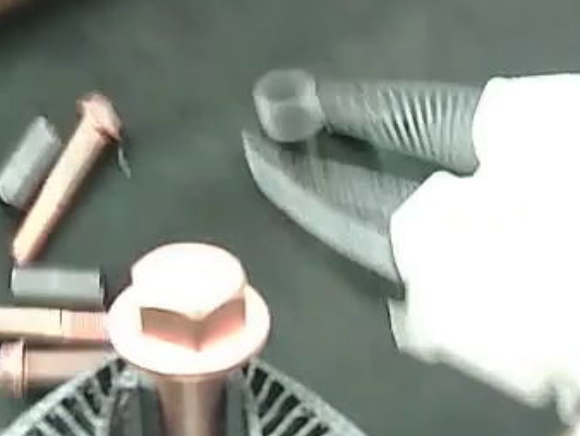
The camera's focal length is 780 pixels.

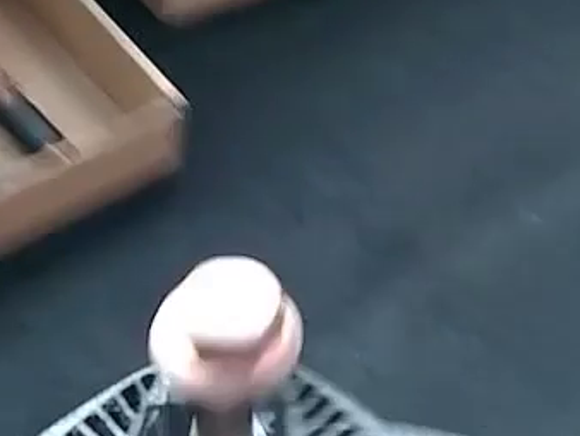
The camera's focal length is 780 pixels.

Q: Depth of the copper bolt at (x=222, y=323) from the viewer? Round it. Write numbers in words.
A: Four inches.
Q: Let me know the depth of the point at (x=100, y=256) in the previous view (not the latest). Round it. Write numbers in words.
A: Twelve inches.
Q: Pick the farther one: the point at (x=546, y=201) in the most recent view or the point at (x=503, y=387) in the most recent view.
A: The point at (x=546, y=201) in the most recent view.
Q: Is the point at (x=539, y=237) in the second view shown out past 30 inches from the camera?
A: No.
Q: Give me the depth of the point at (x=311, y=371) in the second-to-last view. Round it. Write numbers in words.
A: Twelve inches.
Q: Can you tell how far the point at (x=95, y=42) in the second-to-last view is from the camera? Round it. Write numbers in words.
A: Fourteen inches.
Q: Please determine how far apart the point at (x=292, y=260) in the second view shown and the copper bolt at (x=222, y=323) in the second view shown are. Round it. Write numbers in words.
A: Nine inches.
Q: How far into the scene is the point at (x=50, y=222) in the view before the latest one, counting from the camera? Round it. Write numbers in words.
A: Twelve inches.
